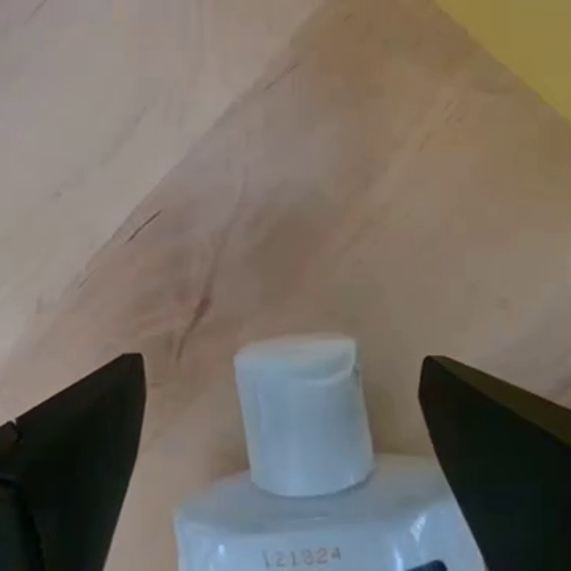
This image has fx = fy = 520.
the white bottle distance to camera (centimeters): 11.5
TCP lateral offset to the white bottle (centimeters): right: 0.9
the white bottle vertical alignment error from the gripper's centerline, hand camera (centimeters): down: 3.0
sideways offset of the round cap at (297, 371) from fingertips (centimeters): right: 0.2
